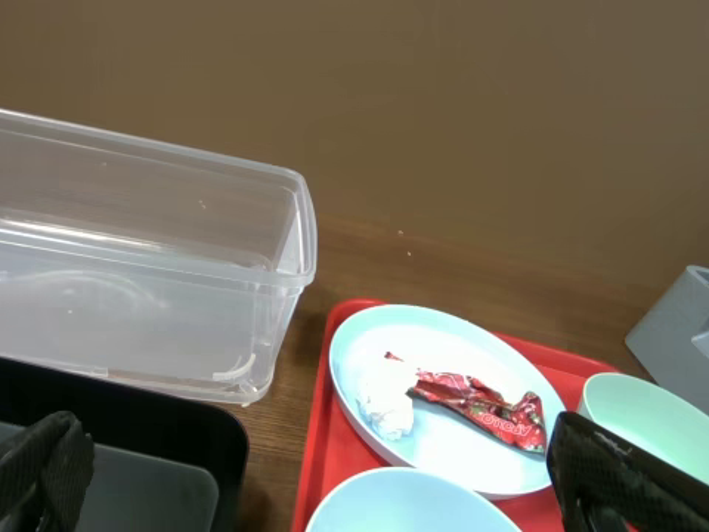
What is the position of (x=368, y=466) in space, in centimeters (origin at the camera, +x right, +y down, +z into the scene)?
(0.8, 12.4, 29.8)

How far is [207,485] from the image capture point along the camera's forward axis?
25.6cm

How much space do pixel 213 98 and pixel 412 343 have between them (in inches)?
14.37

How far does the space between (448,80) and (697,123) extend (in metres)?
0.304

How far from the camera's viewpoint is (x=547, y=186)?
625mm

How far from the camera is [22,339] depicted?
30.1 cm

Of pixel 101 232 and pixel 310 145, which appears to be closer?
pixel 101 232

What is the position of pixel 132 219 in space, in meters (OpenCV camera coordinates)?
(-0.204, -0.043, 0.425)

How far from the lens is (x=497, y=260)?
64.4 cm

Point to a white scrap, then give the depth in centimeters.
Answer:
[386,402], 32.0 centimeters

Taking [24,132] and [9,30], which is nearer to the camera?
[24,132]

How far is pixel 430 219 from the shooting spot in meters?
0.640

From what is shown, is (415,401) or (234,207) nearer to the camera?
(415,401)

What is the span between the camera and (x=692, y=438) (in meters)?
0.371

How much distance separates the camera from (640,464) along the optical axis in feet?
0.239

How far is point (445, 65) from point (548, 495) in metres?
0.440

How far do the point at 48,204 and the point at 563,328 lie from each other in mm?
528

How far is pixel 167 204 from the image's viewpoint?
1.382 ft
